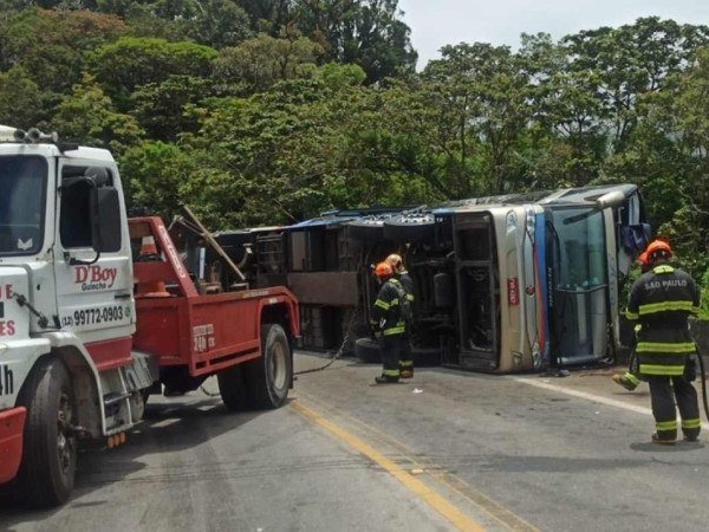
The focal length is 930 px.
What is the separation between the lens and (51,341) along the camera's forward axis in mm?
6900

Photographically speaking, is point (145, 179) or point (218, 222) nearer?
point (218, 222)

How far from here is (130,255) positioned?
8.64 meters

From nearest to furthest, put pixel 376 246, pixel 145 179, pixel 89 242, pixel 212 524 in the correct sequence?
pixel 212 524
pixel 89 242
pixel 376 246
pixel 145 179

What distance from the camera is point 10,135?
757 centimetres

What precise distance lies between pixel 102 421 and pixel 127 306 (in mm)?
1361

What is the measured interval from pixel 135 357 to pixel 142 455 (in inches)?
39.7

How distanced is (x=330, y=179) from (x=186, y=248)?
16.2 metres

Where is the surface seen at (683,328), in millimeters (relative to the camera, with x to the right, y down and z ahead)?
(3040, 573, 8608)

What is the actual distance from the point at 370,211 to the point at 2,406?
14222 millimetres

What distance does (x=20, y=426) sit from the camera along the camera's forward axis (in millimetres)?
6302

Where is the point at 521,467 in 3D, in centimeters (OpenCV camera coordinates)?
(139, 168, 776)

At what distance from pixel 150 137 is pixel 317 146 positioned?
1136 inches

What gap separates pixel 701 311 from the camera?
46.8 ft

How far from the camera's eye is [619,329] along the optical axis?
15.4 m

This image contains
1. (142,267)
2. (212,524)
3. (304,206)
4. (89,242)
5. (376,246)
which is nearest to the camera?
(212,524)

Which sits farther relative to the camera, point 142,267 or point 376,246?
point 376,246

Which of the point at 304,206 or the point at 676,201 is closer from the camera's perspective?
the point at 676,201

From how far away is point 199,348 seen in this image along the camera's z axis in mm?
9501

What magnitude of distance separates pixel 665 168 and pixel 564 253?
258 inches

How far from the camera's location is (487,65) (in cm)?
2431

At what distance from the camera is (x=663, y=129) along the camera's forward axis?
19.5 meters

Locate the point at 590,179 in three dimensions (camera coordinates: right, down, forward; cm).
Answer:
(606, -223, 2397)
